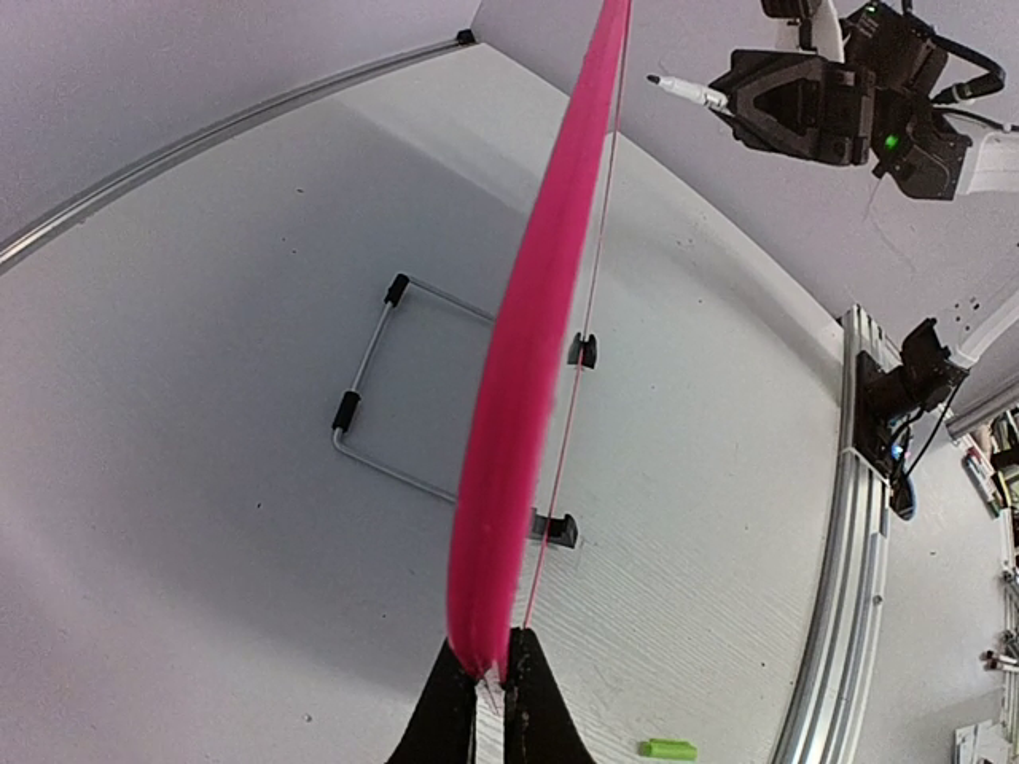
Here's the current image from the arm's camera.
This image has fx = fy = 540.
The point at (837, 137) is 0.269 m above the work surface.
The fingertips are 0.228 m off the work surface.
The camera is 0.327 m above the work surface.
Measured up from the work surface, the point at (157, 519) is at 0.000 m.
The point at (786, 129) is 0.254 m above the work surface.
